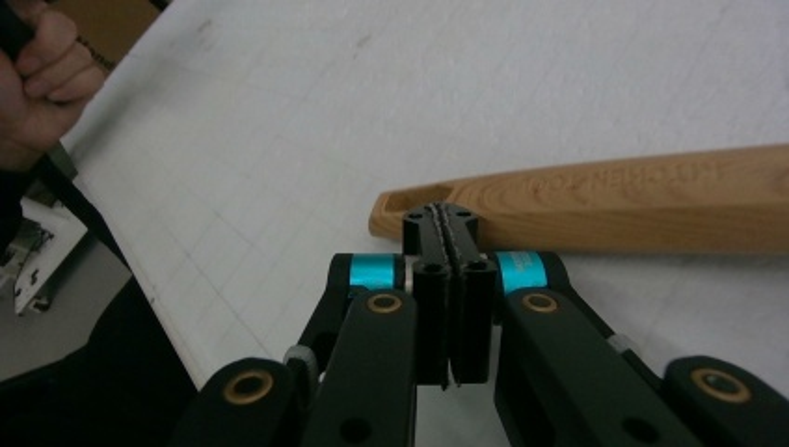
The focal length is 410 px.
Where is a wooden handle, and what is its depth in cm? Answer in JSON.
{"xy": [700, 202], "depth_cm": 8.1}
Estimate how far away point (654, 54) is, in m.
0.116
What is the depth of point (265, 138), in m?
0.209
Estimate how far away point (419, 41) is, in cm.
17.9
